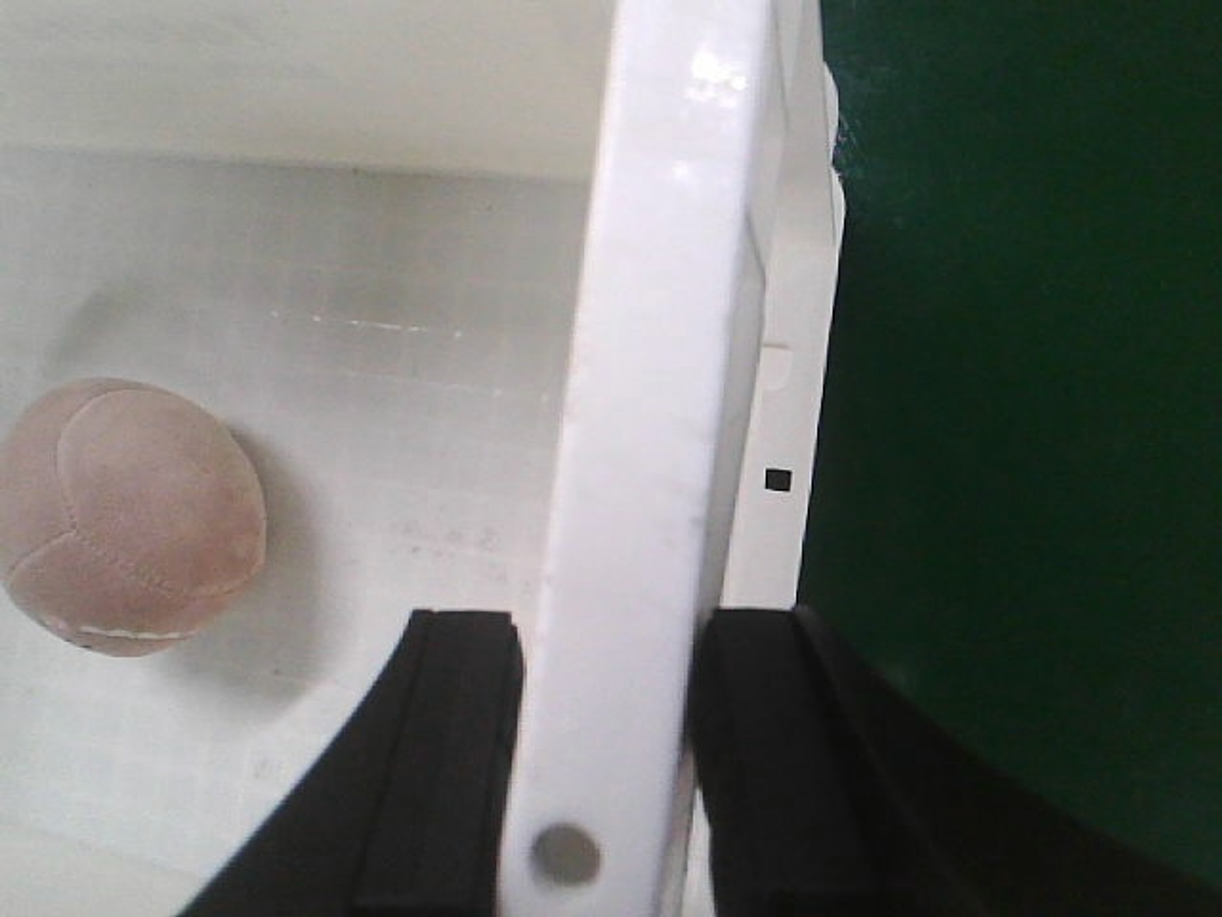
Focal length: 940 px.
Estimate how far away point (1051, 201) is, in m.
0.294
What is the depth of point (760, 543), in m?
0.289
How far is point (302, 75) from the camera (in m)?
0.265
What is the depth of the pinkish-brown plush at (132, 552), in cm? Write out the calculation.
Physical span: about 8.8 cm
Endpoints: (132, 383), (132, 654)
Span in pixels = 654 - 383 = 271 px
Depth = focal length * physical span / span in pixels = 940 * 8.8 / 271 = 30.5 cm
